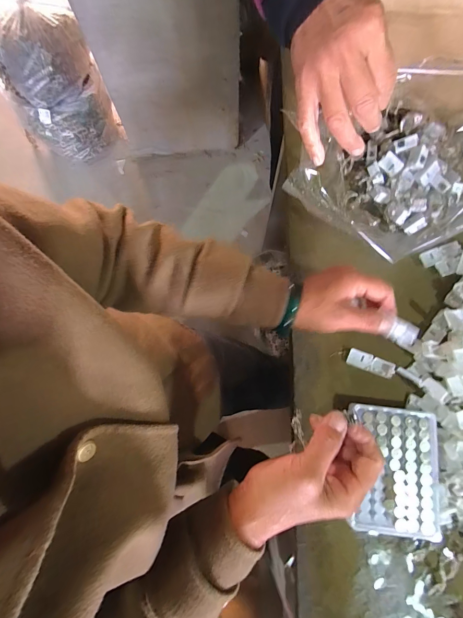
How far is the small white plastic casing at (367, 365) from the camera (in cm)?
36.9
